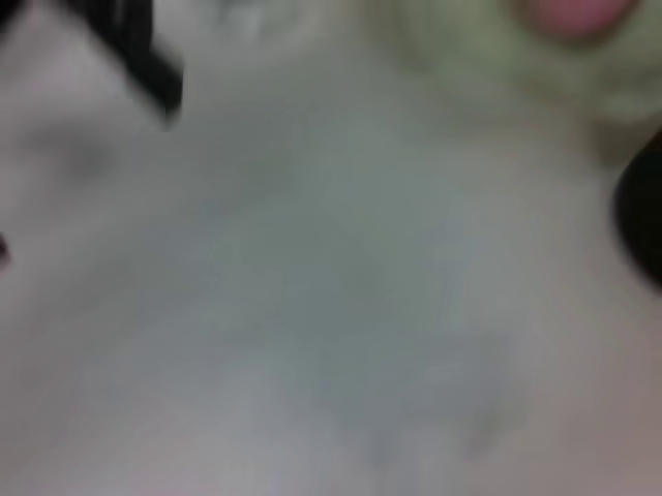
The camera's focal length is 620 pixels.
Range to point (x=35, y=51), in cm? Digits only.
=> 30.6
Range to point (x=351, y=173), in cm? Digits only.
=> 28.7
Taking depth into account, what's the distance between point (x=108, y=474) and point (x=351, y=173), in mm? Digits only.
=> 162
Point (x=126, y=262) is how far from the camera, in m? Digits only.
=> 0.275
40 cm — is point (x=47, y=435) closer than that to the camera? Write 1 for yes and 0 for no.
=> 1
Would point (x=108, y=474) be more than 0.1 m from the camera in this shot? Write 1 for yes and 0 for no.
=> 1
